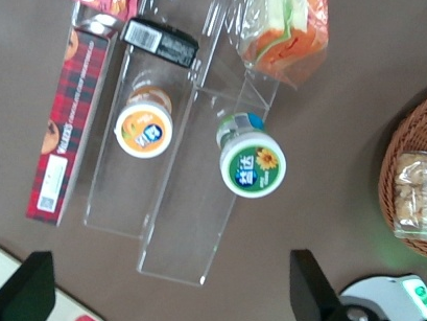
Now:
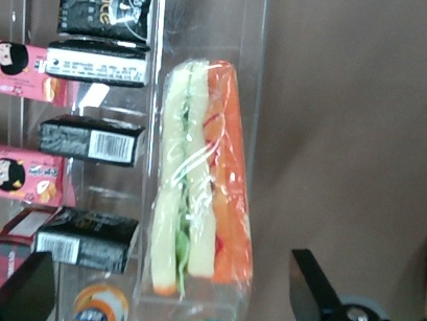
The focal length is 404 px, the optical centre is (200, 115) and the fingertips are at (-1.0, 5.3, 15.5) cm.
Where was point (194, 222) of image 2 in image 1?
[296, 0]
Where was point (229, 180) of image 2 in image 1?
out of view
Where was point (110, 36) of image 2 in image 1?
out of view
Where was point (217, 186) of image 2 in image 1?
out of view
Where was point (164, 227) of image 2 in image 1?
out of view
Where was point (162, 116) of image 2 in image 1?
out of view
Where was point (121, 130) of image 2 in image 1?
out of view
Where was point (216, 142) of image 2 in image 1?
out of view
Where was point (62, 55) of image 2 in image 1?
out of view
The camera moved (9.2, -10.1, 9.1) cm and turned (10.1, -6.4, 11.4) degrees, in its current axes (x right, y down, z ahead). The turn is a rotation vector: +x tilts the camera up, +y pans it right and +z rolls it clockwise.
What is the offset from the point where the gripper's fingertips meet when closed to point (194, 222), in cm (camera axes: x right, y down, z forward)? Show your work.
In image 1: (296, 0)
Lens distortion: small
With the camera's turn undone = (296, 0) rotated by (-10.1, 6.4, -11.4) degrees = (323, 51)
Parallax in y = 51 - 222 = -171 px
Pixels from centre = 51 - 115 = -64 px
Depth = (focal length · move down - pixels from centre · move ahead) / parallax = (404 · (-10.1) - (-64) · 9.1) / (-171) = (-4080.4 - (-582.4)) / (-171) = -3498 / (-171) = 20.5 cm
Right of the camera = (x - centre x) · depth / focal length = (194 - 200) · 20.5 / 404 = -0.3 cm
Down from the camera = (y - centre y) · depth / focal length = (222 - 115) · 20.5 / 404 = 5.4 cm
Offset = (right, down, depth) - fingertips = (-0.3, 5.4, 20.5) - (-1.0, 5.3, 15.5) = (0.7, 0.1, 5.0) cm
Between the fingers? no
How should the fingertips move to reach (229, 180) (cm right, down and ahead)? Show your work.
In image 1: out of view, so can't triangulate
Depth ≈ 21.9 cm
Right of the camera = (x - centre x) · depth / focal length = (229 - 200) · 21.9 / 404 = 1.6 cm
Down from the camera = (y - centre y) · depth / focal length = (180 - 115) · 21.9 / 404 = 3.5 cm
Offset = (right, down, depth) - fingertips = (1.6, 3.5, 21.9) - (-1.0, 5.3, 15.5) = (2.6, -1.8, 6.4) cm
Between the fingers? no
